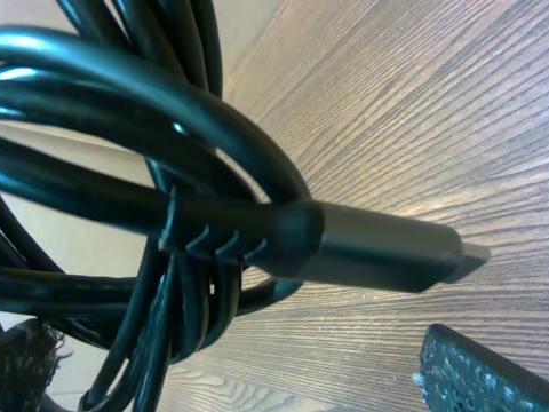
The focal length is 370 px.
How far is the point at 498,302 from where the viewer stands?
246 millimetres

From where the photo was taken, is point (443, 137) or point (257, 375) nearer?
point (443, 137)

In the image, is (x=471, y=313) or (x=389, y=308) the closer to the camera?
(x=471, y=313)

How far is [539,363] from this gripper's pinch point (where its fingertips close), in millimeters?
211

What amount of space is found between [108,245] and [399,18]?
2.869ft

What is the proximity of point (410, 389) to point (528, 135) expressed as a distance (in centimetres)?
19.6

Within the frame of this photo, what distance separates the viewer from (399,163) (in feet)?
1.074

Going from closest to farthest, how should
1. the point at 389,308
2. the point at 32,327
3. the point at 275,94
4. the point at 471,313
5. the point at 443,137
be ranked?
1. the point at 32,327
2. the point at 471,313
3. the point at 443,137
4. the point at 389,308
5. the point at 275,94

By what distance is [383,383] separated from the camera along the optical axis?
0.310m

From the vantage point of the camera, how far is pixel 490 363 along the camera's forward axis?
74 millimetres

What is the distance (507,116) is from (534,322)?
0.130m

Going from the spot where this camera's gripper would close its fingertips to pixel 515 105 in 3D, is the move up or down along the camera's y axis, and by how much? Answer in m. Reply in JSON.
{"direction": "up", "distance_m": 0.100}

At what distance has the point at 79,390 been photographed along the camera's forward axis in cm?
82.5

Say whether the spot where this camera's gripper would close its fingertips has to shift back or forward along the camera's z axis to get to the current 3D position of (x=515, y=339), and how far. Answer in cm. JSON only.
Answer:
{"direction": "forward", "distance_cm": 14.1}

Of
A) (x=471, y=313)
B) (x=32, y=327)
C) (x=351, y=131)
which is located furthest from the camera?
(x=351, y=131)

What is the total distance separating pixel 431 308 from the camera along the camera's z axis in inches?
11.19

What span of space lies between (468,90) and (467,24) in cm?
5.4

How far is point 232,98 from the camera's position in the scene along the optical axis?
66.9cm

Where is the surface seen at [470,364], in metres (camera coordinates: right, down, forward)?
(0.039, 0.032, 0.078)

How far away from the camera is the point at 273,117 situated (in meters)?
0.529

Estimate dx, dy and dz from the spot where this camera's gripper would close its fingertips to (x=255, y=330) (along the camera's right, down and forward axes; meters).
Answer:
(-0.018, 0.130, 0.398)

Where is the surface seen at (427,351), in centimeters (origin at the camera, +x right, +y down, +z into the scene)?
(3.8, 3.6, 9.6)

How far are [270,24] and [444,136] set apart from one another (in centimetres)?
39.2

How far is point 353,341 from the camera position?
344 millimetres

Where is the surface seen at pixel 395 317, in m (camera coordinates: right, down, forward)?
(0.097, 0.090, 0.309)

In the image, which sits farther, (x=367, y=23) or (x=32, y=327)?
(x=367, y=23)

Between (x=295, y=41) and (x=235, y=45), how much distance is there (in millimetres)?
170
